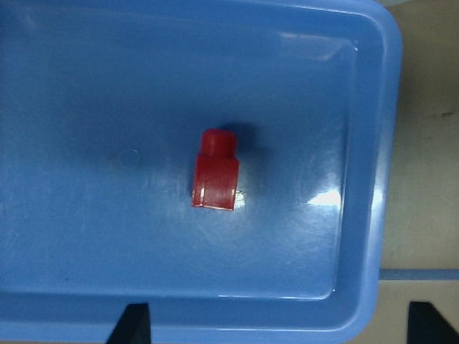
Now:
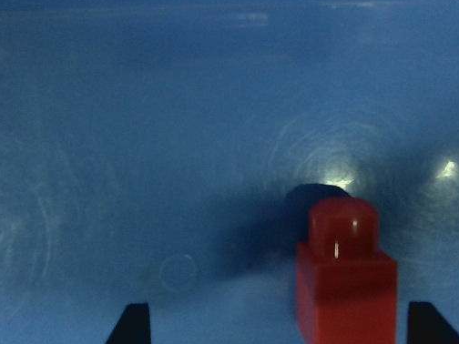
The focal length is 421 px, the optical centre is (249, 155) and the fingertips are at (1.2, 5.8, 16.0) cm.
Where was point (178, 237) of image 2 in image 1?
[132, 139]
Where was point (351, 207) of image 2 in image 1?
[226, 132]
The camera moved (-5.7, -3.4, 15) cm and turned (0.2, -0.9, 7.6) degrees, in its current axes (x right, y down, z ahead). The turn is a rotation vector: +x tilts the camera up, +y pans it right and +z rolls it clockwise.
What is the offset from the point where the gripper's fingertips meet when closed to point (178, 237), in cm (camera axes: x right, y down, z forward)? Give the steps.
In image 1: (132, 139)
Lens distortion: small
With the camera's turn undone = (132, 139) rotated by (-0.2, 0.9, -7.6) degrees = (138, 156)
Shift in y = 156 − 237 = -81 px
Pixels from centre = 156 − 155 = 1 px
Depth = (focal length × move down − pixels from centre × move ahead) ÷ shift = (421 × (-3.4) − 1 × 15) ÷ (-81) = (-1431.4 − 15) ÷ (-81) = -1446.4 ÷ (-81) = 17.9 cm
Right of the camera = (x − centre x) × depth ÷ focal length = (178 − 249) × 17.9 ÷ 421 = -3.0 cm
Down from the camera = (y − centre y) × depth ÷ focal length = (237 − 155) × 17.9 ÷ 421 = 3.5 cm
Offset = (right, down, depth) − fingertips = (-3.0, 3.5, 17.9) − (1.2, 5.8, 16.0) = (-4.2, -2.3, 1.9) cm
Is that point where the fingertips would close? no
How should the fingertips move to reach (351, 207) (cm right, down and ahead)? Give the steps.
In image 1: (226, 132)
Lens distortion: small
With the camera's turn undone = (226, 132) rotated by (-0.2, 0.9, -7.6) degrees = (230, 136)
Shift in x = 230 − 351 = -121 px
Pixels from centre = 230 − 249 = -19 px
Depth = (focal length × move right − pixels from centre × move ahead) ÷ shift = (421 × (-5.7) − (-19) × 15) ÷ (-121) = (-2399.7 − (-285)) ÷ (-121) = -2114.7 ÷ (-121) = 17.5 cm
Right of the camera = (x − centre x) × depth ÷ focal length = (351 − 249) × 17.5 ÷ 421 = 4.2 cm
Down from the camera = (y − centre y) × depth ÷ focal length = (207 − 155) × 17.5 ÷ 421 = 2.2 cm
Offset = (right, down, depth) − fingertips = (4.2, 2.2, 17.5) − (1.2, 5.8, 16.0) = (3.0, -3.6, 1.5) cm
Is that point where the fingertips would close? no
